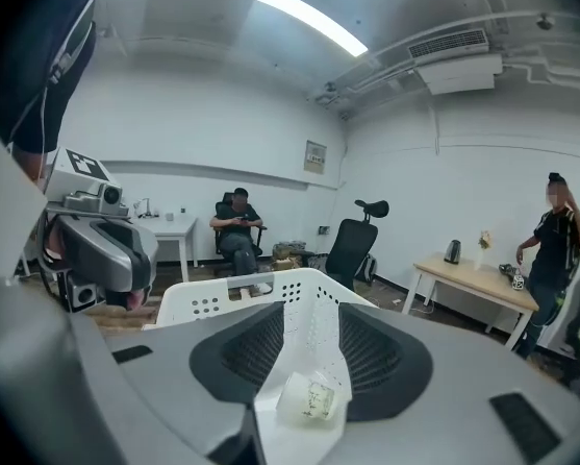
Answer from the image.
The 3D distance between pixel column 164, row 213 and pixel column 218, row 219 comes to 87 cm.
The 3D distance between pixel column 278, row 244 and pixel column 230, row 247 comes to 122 cm.
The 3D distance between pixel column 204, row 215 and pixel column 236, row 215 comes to 55 cm.
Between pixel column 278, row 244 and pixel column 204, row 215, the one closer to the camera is pixel column 204, row 215.
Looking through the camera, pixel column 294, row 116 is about 240 cm away.
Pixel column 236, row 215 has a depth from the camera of 221 cm.
